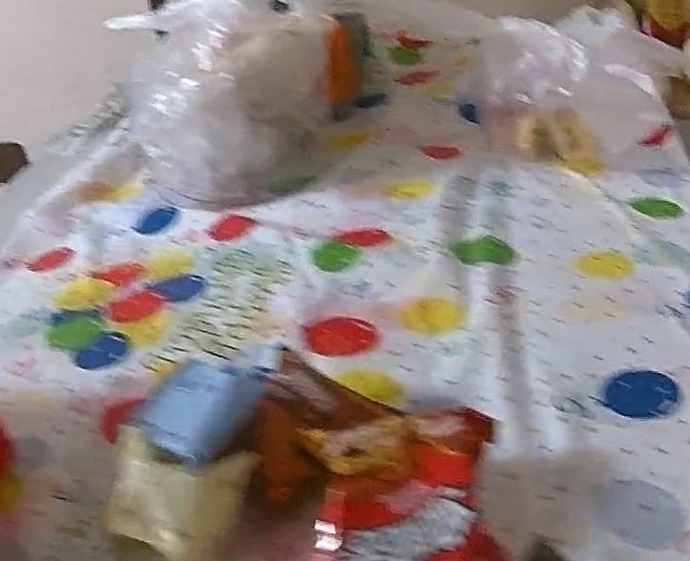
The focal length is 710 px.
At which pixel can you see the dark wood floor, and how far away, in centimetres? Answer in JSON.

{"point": null, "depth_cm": null}

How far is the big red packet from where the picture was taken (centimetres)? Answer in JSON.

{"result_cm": 30.5}

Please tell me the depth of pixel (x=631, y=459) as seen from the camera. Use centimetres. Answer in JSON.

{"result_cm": 35.7}

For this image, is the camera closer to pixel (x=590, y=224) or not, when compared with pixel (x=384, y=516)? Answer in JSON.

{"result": false}

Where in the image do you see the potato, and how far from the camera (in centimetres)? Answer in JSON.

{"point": null, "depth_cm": null}

